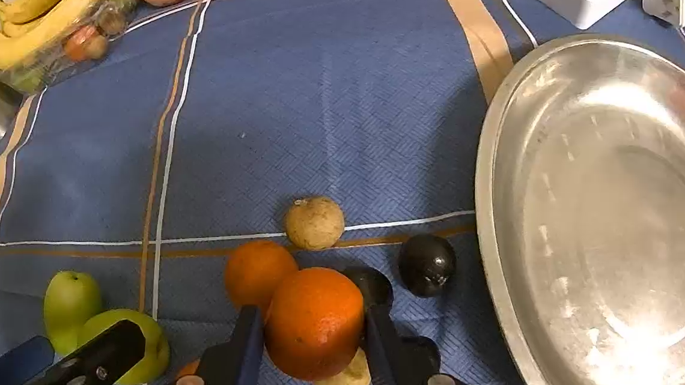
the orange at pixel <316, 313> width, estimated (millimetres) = 31
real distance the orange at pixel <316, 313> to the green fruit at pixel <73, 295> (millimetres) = 143
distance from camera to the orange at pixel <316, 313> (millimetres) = 113
